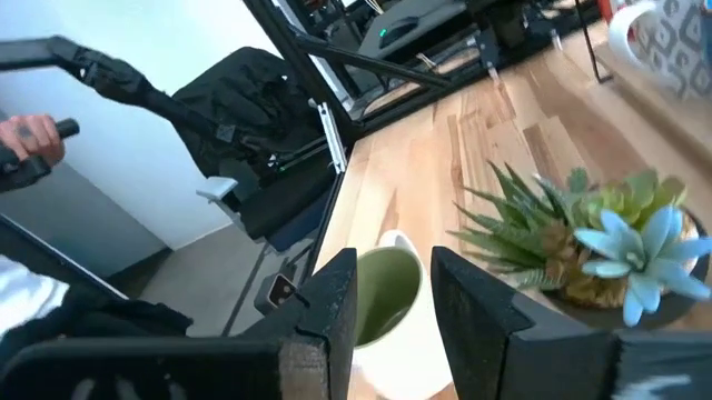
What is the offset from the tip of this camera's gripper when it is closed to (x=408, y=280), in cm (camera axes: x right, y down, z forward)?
(3.2, 5.3, 22.1)

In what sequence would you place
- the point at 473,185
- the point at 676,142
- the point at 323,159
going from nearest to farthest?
the point at 676,142
the point at 473,185
the point at 323,159

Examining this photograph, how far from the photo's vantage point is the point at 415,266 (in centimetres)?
29.6

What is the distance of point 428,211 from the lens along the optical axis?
1.522ft

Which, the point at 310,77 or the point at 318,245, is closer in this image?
the point at 318,245

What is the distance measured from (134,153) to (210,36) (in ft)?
3.962

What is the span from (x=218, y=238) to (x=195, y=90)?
2.114 metres

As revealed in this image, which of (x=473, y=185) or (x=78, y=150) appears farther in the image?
(x=78, y=150)

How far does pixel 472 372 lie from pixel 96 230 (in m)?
3.907

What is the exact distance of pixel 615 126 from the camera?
1.277ft

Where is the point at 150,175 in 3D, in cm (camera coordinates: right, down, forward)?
(-178.3, -22.8, 301.7)

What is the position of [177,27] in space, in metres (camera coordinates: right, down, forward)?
(-1.221, -1.157, 2.358)

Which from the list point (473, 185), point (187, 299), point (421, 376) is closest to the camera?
point (421, 376)

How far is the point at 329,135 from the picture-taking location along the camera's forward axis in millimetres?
730

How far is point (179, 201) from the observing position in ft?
10.499

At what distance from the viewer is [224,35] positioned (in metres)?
2.401

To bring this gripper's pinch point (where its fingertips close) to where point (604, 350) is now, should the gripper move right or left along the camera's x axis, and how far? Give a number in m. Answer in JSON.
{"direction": "right", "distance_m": 0.016}

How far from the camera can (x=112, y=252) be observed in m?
3.253

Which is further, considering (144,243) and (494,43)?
(144,243)

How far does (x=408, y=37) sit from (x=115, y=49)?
7.753 ft

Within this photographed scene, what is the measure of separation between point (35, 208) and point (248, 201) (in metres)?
2.577

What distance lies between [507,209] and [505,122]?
12.60 inches

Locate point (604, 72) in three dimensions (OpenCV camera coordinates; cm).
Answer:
(32.1, -17.1, 47.2)

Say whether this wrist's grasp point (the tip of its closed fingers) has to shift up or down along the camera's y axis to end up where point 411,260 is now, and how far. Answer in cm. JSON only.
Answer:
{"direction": "down", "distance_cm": 3.0}

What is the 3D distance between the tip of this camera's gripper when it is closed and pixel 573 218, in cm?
16.4

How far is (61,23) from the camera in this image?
2.304 m

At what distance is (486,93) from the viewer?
611 mm
